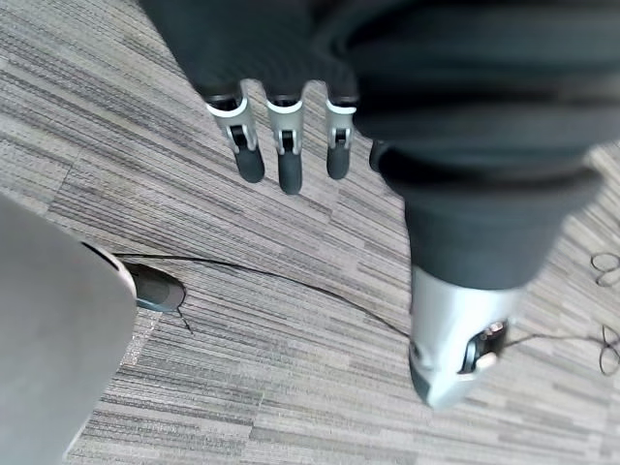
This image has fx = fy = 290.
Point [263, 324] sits 24.2 in from the camera.
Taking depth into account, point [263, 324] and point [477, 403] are 26.6 in apart.
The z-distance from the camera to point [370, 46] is 1.9 in.
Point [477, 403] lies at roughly 33.0 in from the camera.
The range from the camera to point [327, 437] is 26.2 in.
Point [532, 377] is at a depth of 36.7 in.
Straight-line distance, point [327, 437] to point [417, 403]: 9.9 in.
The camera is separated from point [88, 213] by 19.7 in.
